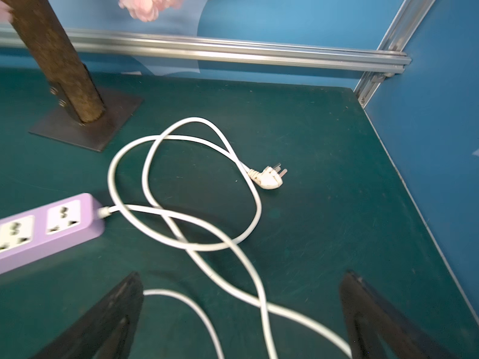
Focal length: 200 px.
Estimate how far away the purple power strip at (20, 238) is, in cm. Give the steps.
Actual size ≈ 5.8 cm
Edges: (13, 215), (29, 262)
Size in pixels = sqrt((29 - 13)^2 + (262 - 215)^2) = 50 px
Distance from the camera = focal length * actual size / size in pixels = 200 * 5.8 / 50 = 23.2 cm
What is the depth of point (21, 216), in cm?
25.3
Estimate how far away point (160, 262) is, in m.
0.26
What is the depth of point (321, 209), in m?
0.33
